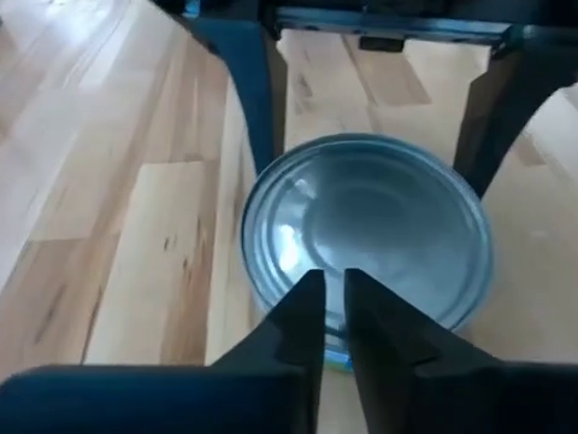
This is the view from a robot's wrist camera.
What's the length of the vector from the surface at (29, 40) to the surface at (104, 165)?
[A] 0.20 m
[B] 0.35 m
[C] 0.62 m
[A] 0.20 m
Next, the distance between the surface at (194, 191) and the surface at (127, 349).
[A] 0.08 m
[B] 0.06 m
[A] 0.08 m
For this image, determine the depth of the surface at (475, 310).
[A] 0.07 m
[B] 0.21 m
[C] 0.04 m
[D] 0.12 m
[D] 0.12 m
